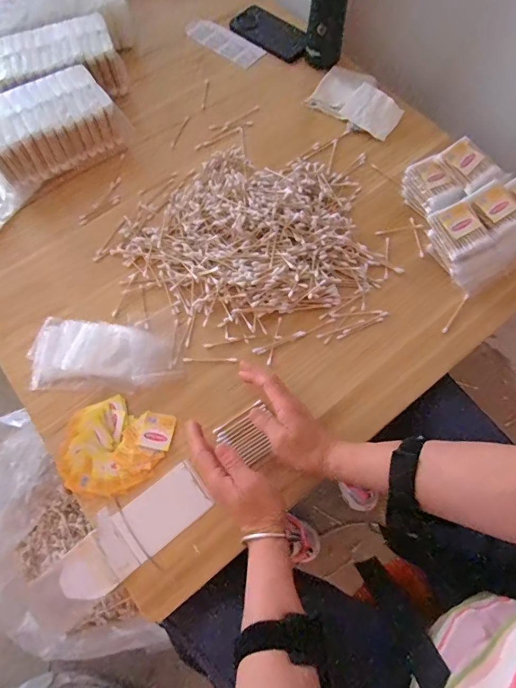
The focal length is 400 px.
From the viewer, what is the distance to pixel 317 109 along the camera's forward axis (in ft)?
2.07

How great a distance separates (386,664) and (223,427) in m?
0.29

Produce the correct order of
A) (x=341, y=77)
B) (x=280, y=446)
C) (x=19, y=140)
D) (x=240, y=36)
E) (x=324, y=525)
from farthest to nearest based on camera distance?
(x=324, y=525)
(x=240, y=36)
(x=341, y=77)
(x=19, y=140)
(x=280, y=446)

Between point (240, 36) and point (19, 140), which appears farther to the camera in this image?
point (240, 36)

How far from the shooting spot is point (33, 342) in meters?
0.52

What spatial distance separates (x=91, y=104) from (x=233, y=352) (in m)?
0.41

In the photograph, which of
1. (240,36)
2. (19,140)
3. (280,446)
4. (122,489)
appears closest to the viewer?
(280,446)

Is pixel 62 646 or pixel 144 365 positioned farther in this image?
pixel 62 646

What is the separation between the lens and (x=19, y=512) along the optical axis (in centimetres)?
76.9

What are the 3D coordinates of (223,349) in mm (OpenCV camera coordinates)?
(-45, 6, 509)

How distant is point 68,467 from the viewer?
1.501ft

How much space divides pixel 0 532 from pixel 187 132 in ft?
2.61

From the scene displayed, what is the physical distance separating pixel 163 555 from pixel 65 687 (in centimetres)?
53.9

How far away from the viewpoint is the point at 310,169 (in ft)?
1.96

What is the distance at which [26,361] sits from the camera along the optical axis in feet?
1.68

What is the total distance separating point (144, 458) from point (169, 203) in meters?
0.36

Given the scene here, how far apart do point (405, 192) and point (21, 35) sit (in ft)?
2.12

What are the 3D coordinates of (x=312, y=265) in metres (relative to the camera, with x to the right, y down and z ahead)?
(0.074, -0.105, 0.533)

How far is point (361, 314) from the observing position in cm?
52.2

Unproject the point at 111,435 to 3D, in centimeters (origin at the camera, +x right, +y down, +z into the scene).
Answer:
(-17.5, 10.9, 47.2)

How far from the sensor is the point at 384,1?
614mm

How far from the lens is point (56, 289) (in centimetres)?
55.8
